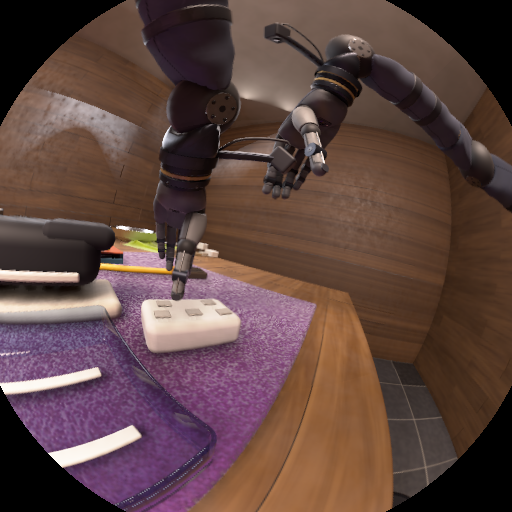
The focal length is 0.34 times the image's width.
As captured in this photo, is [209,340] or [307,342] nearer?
[209,340]

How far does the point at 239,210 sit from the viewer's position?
2018 mm

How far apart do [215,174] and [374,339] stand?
2.818 meters

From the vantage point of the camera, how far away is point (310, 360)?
22.6 centimetres

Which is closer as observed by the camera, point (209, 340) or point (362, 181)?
point (209, 340)

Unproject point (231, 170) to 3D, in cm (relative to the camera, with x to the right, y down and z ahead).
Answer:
(-32.4, -113.1, 208.2)

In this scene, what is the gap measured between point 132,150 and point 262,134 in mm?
1596

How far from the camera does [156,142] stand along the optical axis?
1.376 meters

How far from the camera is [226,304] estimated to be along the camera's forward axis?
367 millimetres

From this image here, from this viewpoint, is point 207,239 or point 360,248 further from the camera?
point 207,239

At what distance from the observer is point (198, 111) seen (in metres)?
0.099

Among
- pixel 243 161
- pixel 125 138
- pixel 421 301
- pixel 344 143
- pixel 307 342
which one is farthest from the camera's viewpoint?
pixel 243 161

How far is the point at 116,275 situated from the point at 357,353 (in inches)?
22.42

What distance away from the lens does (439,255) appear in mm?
1049

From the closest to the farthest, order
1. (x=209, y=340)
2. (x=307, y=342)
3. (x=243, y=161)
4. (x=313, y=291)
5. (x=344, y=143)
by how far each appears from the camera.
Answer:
(x=209, y=340) < (x=307, y=342) < (x=313, y=291) < (x=344, y=143) < (x=243, y=161)

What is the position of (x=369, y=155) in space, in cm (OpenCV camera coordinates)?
(122.5, -108.4, 136.1)

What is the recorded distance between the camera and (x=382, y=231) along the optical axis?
1.353 meters

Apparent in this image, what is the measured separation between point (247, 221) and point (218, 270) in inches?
51.00

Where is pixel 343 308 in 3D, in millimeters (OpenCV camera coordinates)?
(302, 181, 526)

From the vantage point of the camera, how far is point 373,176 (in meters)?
1.365

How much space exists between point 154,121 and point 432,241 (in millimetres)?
3166

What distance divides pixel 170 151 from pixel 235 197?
2029mm

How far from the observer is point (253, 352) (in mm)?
212
